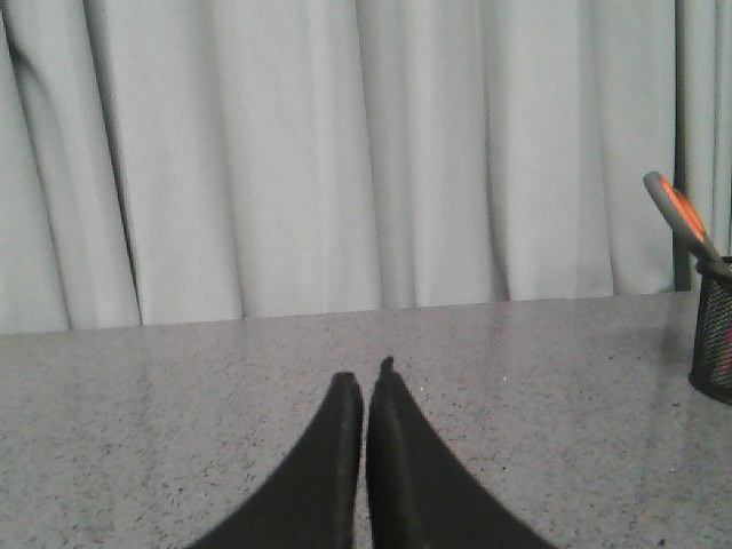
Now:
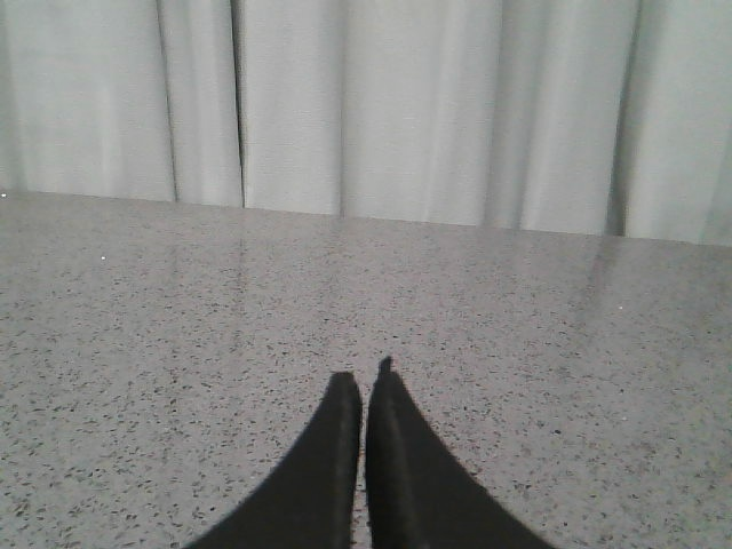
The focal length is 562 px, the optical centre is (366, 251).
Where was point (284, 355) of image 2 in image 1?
[180, 491]
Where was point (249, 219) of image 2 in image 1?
[148, 337]
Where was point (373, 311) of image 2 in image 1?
[273, 424]
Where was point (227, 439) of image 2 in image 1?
out of view
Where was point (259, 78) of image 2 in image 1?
[143, 200]
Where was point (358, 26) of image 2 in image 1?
[237, 141]
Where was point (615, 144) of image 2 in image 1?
[487, 219]
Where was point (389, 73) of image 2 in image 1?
[272, 180]
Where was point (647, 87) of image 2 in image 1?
[504, 168]
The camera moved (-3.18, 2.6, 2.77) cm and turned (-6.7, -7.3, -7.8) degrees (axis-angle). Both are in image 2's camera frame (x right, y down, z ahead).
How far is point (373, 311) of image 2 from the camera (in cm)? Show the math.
In image 1: (273, 424)
Lens distortion: small
Corrected for the turn = (273, 424) rotated by (6.7, 7.3, 7.8) degrees = (330, 344)
Parallax in x = 330 - 373 = -43 px
Pixels from centre = 330 - 366 = -36 px
Depth = (focal length * move right - pixels from centre * move ahead) / parallax = (562 * (-3.18) - (-36) * 2.77) / (-43) = (-1787.16 - (-99.72)) / (-43) = -1687.44 / (-43) = 39.2 cm
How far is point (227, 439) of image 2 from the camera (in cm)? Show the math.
In image 1: out of view, so can't triangulate
Depth ~ 26.0 cm
